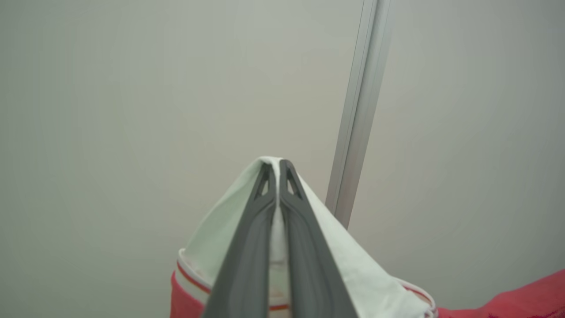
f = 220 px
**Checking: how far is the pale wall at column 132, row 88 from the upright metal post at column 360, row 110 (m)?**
0.409

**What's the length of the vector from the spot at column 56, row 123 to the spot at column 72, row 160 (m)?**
0.062

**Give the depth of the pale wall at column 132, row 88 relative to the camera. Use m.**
0.334

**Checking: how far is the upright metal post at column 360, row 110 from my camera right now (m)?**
0.438

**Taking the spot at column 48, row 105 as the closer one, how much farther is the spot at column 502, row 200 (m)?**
0.261

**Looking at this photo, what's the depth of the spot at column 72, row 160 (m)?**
0.334

